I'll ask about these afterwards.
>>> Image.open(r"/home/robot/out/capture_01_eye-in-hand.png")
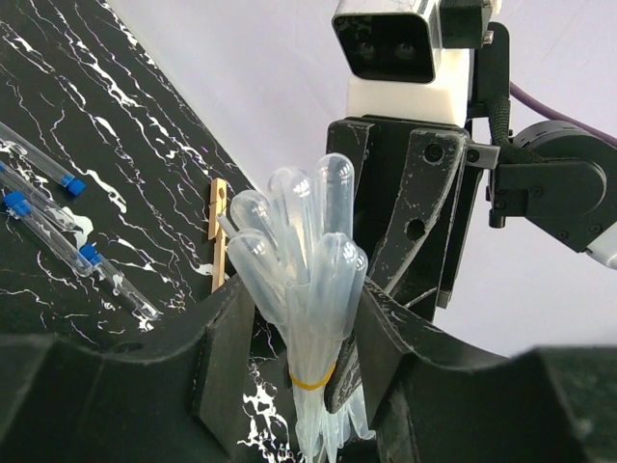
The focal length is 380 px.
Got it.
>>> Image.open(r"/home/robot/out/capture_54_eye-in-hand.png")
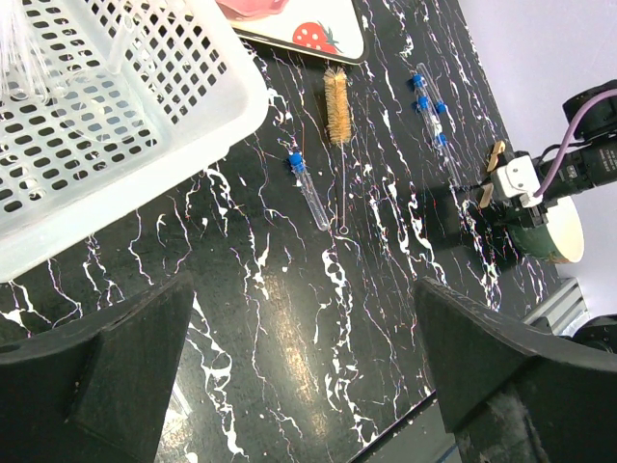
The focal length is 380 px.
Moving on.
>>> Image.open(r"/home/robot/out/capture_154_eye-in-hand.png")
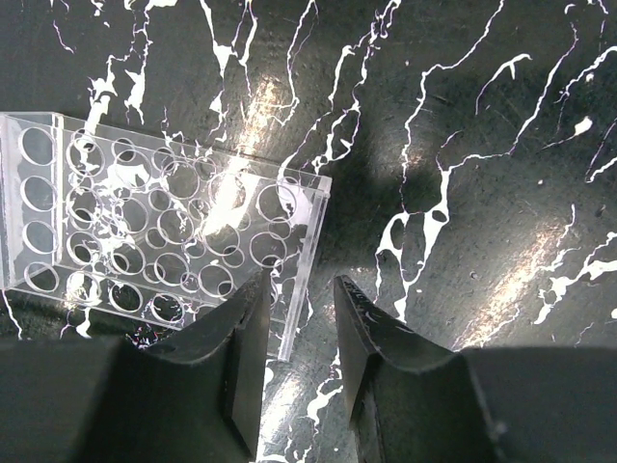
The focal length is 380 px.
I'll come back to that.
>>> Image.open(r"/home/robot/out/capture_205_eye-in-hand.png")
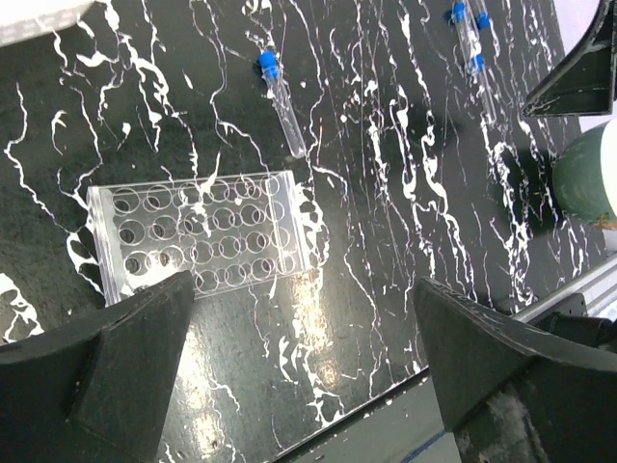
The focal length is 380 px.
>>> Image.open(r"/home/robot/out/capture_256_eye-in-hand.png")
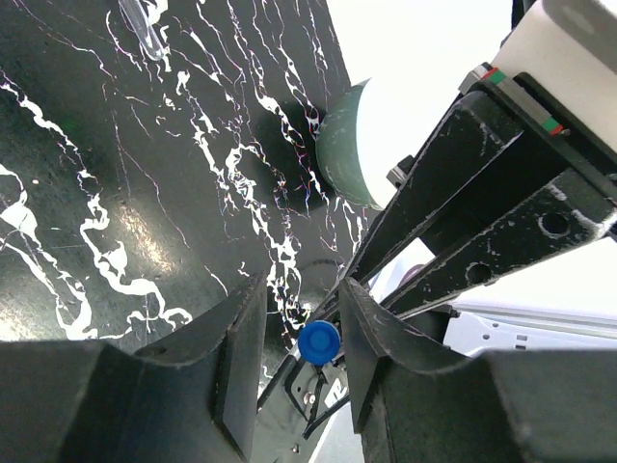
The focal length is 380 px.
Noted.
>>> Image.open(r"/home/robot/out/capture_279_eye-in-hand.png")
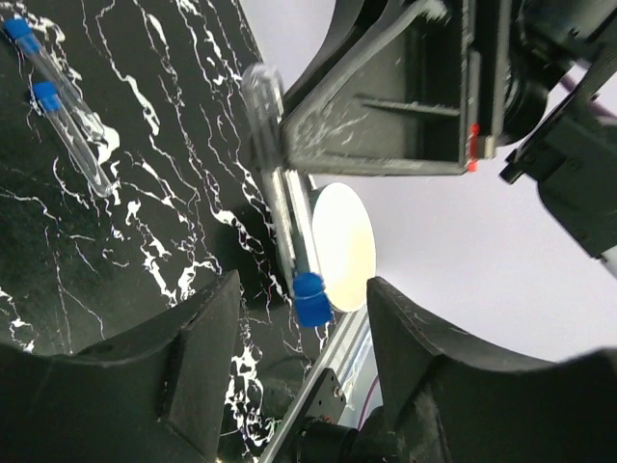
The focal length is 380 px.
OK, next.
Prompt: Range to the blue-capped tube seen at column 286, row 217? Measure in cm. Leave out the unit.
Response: 12.5

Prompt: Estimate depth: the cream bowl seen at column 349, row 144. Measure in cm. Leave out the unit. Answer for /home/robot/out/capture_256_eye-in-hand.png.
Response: 39.6

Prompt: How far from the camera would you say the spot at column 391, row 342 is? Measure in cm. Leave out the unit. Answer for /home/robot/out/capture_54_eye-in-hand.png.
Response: 43.2

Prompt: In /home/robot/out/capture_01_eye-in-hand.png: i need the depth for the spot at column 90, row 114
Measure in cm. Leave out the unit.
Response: 39.0

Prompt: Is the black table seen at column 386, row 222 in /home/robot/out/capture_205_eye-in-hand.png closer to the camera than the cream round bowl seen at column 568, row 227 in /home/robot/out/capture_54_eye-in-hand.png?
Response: Yes.

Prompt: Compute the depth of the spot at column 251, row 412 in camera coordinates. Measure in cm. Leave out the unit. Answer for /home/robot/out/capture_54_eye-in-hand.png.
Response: 31.7

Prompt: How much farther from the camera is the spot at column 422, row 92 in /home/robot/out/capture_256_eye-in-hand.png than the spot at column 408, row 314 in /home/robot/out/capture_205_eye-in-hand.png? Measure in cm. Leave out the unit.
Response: 18.4

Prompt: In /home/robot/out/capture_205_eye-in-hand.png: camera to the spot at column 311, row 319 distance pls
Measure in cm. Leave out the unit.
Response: 31.2

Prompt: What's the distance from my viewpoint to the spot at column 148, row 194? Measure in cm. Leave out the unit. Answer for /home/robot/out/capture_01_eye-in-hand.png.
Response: 40.3

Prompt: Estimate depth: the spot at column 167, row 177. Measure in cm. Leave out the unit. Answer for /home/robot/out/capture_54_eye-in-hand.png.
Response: 21.5

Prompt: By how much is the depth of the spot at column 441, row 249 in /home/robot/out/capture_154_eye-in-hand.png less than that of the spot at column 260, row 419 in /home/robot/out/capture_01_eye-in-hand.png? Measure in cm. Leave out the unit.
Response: 21.5

